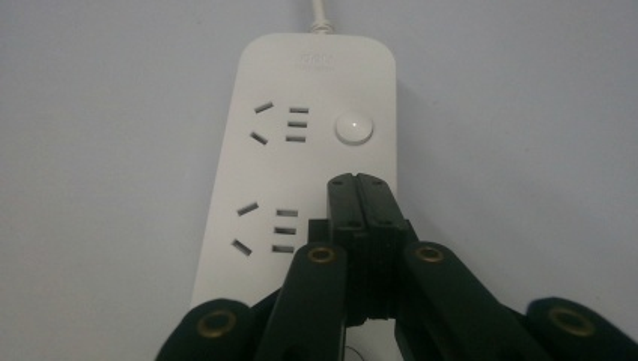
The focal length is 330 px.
(1) Who is nearer to the camera, point (497, 107) or the strip at (301, 151)?
Options: the strip at (301, 151) | point (497, 107)
Solution: the strip at (301, 151)
(2) farther from camera: point (27, 100) than point (321, 68)?
Options: No | Yes
Solution: Yes
(3) distance the strip at (301, 151) and point (298, 257)
Options: 0.02 m | 0.05 m | 0.01 m
Solution: 0.05 m
